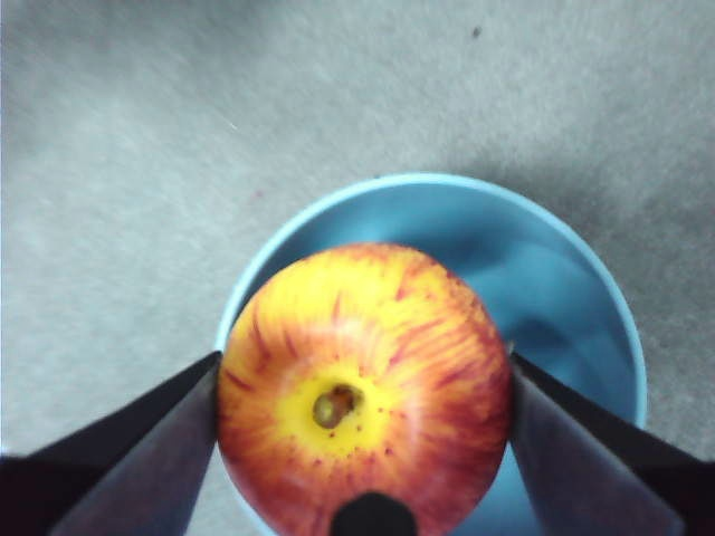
Of the apple located at <364, 380> and pixel <641, 68>, the one sitting further away is pixel <641, 68>.
Measured from the camera, the farther of pixel <329, 513> and pixel <489, 154> is pixel <489, 154>.
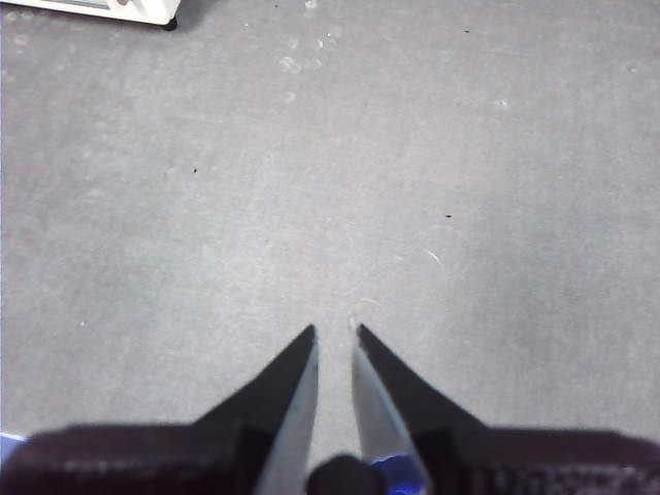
Of pixel <630, 142> and pixel <477, 311>, the one sitting further away is pixel <630, 142>.
Measured from the camera, the farther of pixel <256, 465> and pixel <431, 225> is pixel <431, 225>.
